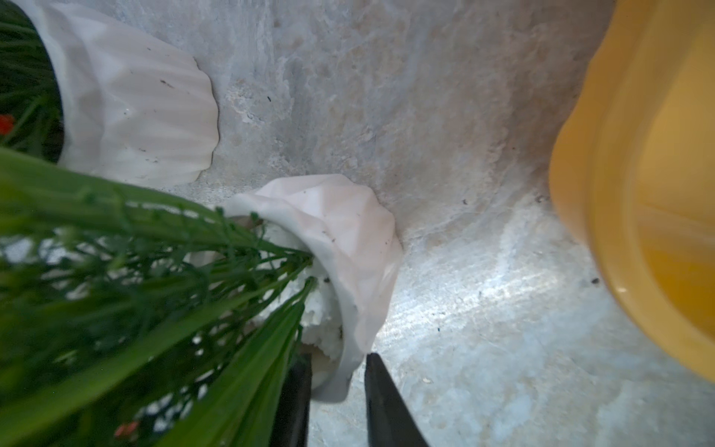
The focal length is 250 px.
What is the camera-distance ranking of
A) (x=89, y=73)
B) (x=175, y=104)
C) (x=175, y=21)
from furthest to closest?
1. (x=175, y=21)
2. (x=175, y=104)
3. (x=89, y=73)

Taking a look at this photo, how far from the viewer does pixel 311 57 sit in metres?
0.151

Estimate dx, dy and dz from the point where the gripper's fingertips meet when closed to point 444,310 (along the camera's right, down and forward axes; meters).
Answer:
(0.060, -0.002, 0.057)

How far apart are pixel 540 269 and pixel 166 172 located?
230mm

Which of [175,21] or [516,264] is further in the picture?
[175,21]

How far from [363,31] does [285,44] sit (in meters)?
0.050

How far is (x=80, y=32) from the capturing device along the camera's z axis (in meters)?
0.119

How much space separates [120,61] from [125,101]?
19 mm

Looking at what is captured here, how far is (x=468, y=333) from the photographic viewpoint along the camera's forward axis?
0.491ft

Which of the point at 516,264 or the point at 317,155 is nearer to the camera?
the point at 516,264

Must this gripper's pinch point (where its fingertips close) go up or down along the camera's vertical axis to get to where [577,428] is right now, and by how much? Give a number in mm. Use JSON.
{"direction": "down", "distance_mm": 55}

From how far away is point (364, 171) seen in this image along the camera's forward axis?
15.2 centimetres

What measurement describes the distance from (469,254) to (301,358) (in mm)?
104

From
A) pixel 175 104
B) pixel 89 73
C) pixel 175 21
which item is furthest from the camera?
pixel 175 21

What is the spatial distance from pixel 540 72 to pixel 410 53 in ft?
0.199

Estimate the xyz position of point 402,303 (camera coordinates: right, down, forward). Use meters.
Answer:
(0.037, 0.048, 0.161)

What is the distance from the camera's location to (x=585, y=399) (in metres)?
0.134

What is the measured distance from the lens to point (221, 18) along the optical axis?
16.7 centimetres

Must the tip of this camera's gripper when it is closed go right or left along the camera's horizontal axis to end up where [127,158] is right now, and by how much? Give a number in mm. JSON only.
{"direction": "left", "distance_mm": 124}

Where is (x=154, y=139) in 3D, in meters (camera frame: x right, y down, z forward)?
(-0.112, -0.046, 0.149)

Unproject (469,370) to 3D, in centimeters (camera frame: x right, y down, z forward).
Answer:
(7.7, 8.4, 15.3)

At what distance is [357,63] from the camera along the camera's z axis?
0.142 m

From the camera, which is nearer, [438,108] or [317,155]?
[438,108]

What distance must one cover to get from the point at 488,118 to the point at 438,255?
0.072 m

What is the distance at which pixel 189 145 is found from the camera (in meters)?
0.170

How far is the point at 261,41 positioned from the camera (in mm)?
160

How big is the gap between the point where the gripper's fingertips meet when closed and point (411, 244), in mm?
79
